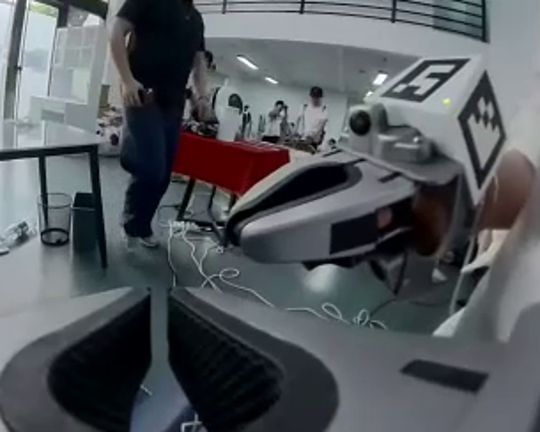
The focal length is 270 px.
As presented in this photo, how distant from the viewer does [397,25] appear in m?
3.79

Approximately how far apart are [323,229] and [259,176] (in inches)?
63.89

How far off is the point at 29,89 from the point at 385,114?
16.170 feet

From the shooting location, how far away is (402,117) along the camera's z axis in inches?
7.40

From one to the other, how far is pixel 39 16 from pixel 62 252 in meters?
4.22

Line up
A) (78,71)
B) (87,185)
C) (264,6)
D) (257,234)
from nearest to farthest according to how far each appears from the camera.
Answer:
(257,234) < (87,185) < (78,71) < (264,6)

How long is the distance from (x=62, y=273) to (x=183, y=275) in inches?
27.21

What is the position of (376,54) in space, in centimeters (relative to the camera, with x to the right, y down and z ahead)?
(201.6, -261.2, 427.6)

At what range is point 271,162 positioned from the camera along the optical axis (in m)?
1.86

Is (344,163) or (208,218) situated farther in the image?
(208,218)

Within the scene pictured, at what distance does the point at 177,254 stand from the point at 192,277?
0.24m

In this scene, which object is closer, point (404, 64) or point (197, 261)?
point (197, 261)

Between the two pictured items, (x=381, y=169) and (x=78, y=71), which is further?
(x=78, y=71)

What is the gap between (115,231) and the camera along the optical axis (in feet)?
5.62

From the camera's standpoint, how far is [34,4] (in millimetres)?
2158

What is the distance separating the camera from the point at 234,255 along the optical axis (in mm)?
1936

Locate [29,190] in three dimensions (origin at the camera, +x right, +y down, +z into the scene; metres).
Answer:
(-2.051, -0.129, 1.694)

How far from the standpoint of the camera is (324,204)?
154 mm

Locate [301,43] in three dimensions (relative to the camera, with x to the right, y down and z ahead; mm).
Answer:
(754, -2941, 4284)

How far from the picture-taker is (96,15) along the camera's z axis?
3.26 meters

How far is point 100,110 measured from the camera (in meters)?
3.69

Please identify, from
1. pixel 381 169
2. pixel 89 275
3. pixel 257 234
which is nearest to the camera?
pixel 257 234

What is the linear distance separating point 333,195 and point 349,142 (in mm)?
77
